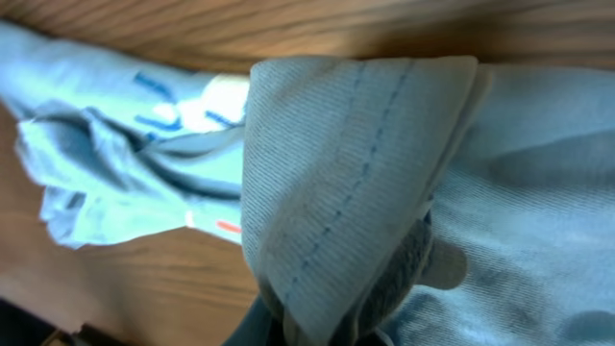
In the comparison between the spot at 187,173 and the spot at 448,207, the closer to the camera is the spot at 448,207.
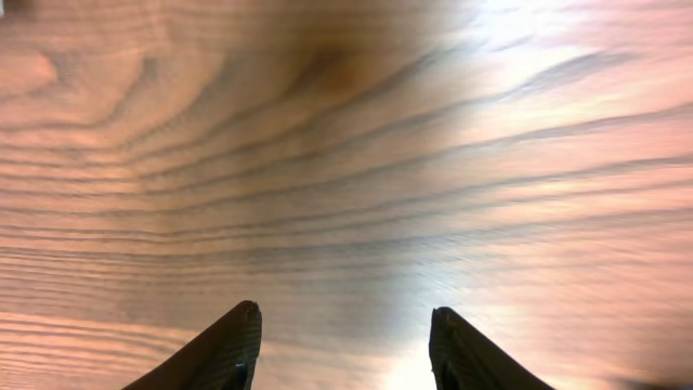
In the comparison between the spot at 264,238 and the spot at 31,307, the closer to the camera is the spot at 264,238.
